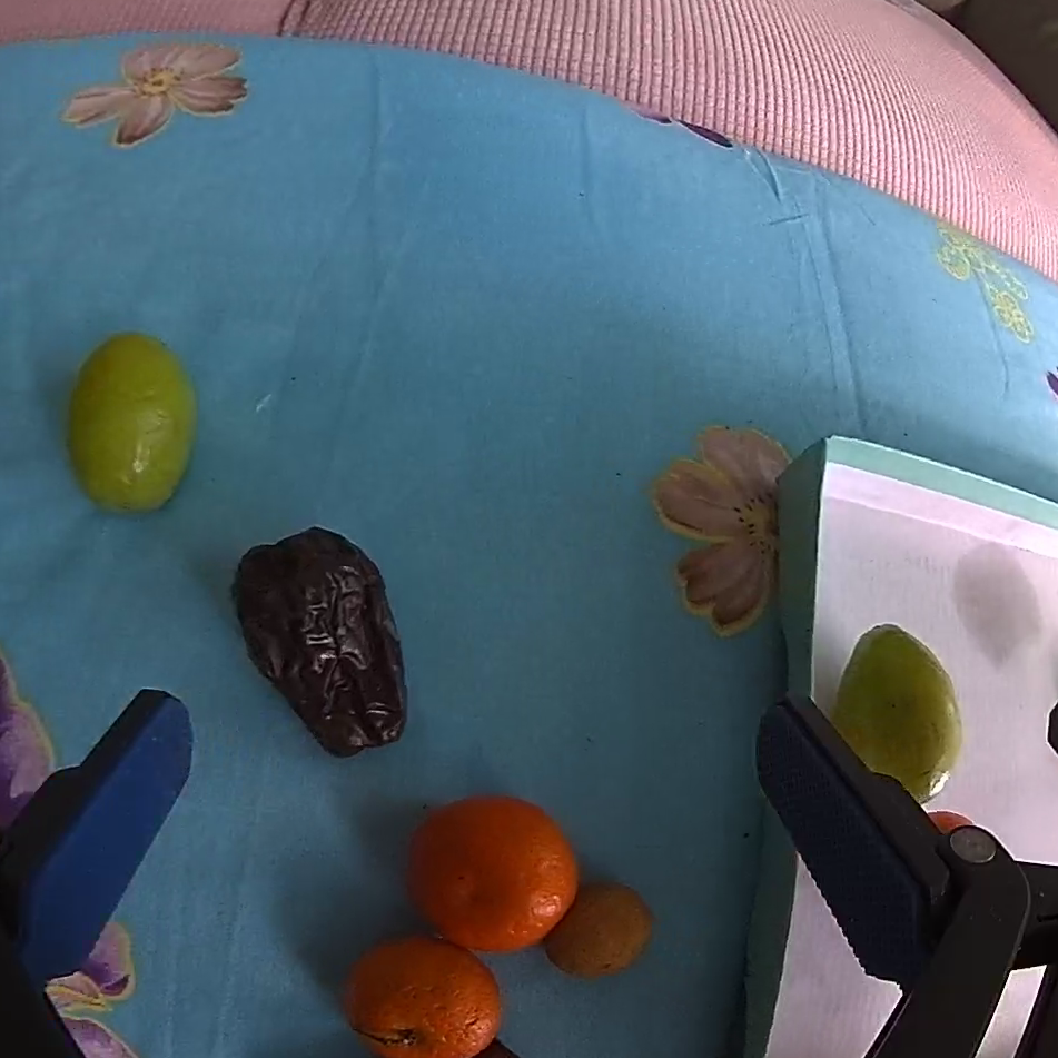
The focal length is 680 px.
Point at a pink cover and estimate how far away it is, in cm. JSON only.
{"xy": [707, 26], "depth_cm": 33.9}
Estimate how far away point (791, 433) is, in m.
0.222
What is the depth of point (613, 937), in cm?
13.3
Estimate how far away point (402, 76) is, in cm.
26.5
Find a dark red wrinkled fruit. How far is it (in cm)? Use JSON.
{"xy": [310, 603], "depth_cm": 14.8}
